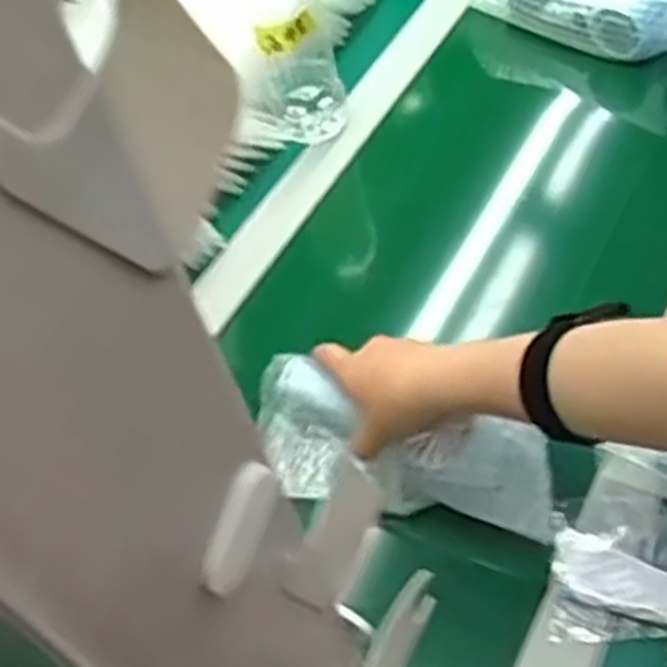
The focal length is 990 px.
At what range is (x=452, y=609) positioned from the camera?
0.662 meters

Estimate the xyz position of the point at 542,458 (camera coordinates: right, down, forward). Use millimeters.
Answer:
(127, 76, 594)

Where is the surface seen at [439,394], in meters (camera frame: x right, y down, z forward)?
(0.061, 0.034, 0.558)

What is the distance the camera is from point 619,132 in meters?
0.913

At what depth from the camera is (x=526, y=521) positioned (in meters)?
0.597

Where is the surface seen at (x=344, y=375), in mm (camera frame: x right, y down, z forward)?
(9, 25, 630)

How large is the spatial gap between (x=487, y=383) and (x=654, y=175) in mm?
503

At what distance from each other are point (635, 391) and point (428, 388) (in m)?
0.153

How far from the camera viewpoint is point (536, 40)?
0.916 metres

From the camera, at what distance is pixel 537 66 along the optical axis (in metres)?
0.945

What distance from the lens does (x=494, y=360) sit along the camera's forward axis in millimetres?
535

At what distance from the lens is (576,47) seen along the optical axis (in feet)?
2.926

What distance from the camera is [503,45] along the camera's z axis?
3.127 ft

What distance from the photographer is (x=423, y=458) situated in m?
0.609

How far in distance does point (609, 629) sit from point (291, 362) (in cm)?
26.4
